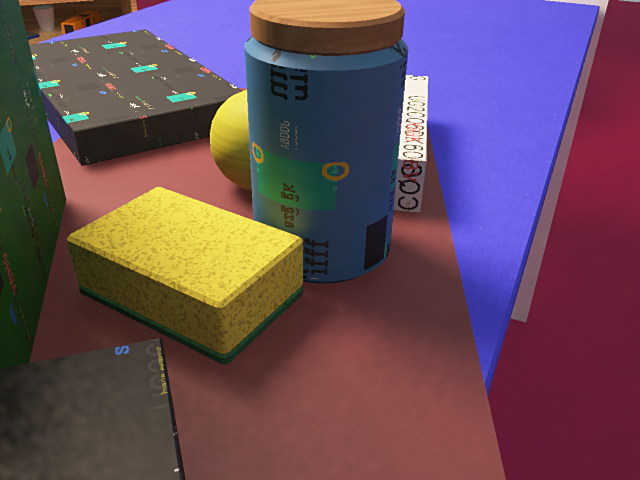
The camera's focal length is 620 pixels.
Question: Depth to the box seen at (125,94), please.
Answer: Roughly 0.521 m.

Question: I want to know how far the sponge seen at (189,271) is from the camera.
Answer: About 0.295 m.

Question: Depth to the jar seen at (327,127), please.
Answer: I'd estimate 0.293 m.

